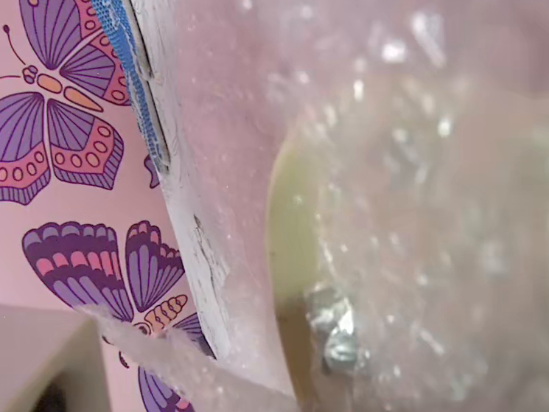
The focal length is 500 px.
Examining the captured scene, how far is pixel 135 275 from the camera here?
2.118ft

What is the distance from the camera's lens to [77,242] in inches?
24.30

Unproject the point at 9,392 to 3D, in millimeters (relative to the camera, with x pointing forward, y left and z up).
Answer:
(79, 37, -25)

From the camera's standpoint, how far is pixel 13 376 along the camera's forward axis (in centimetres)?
8.1

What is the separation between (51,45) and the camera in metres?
0.575

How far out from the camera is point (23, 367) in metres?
0.084

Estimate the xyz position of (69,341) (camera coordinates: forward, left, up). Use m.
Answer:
(0.091, 0.034, -0.022)

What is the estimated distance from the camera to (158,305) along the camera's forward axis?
0.661m

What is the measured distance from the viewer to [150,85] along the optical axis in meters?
0.403

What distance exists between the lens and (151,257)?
0.648m

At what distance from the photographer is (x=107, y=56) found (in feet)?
1.949
